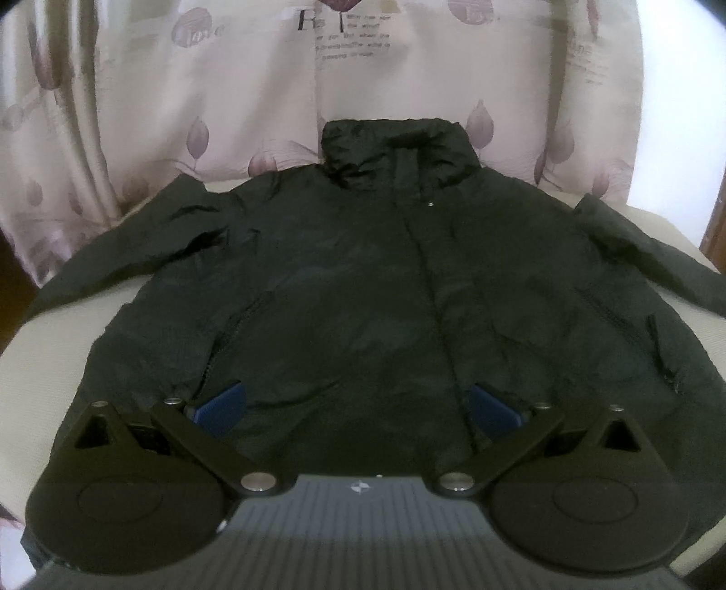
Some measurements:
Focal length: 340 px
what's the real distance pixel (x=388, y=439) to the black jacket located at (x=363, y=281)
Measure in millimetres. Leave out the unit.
150
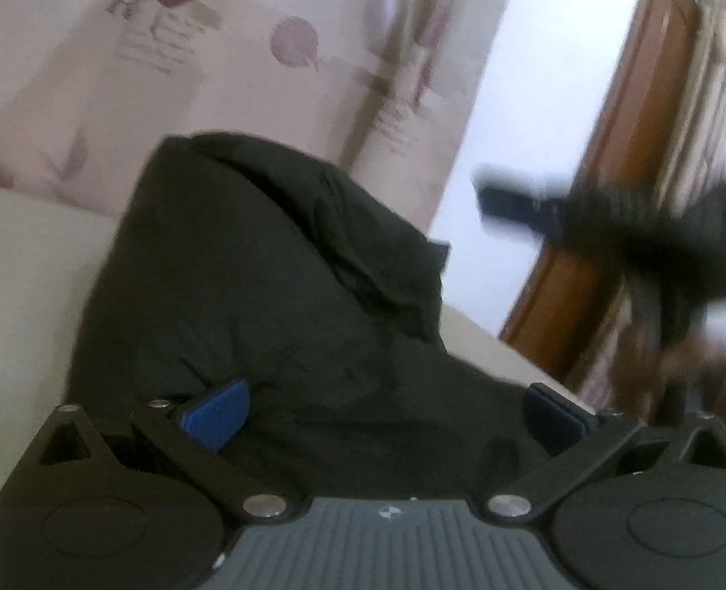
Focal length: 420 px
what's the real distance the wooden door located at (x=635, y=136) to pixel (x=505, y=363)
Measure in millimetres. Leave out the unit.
937
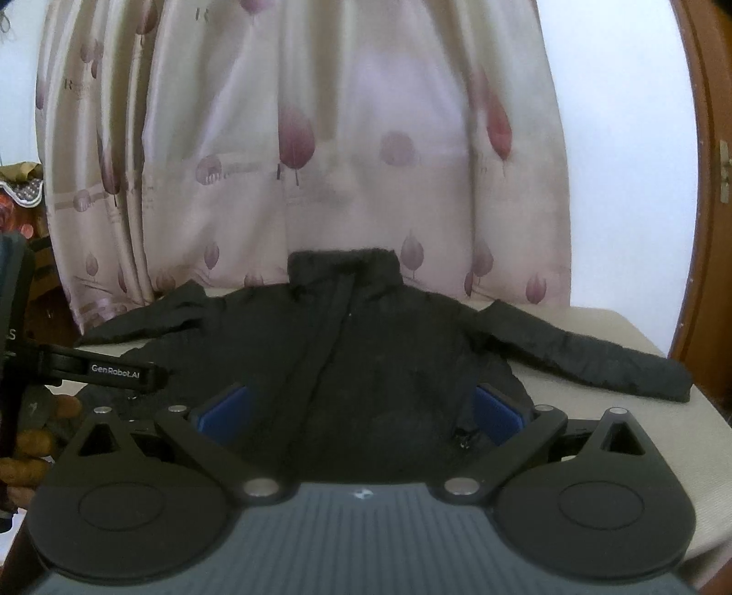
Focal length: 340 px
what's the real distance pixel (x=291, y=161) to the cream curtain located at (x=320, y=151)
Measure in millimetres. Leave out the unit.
64
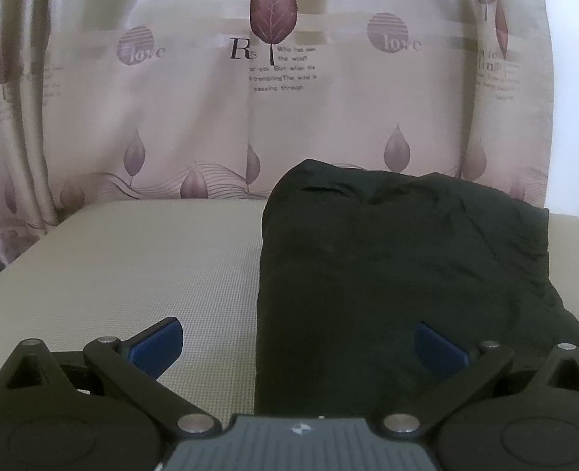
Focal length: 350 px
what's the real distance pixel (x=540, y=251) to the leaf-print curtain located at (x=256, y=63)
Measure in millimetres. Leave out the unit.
468
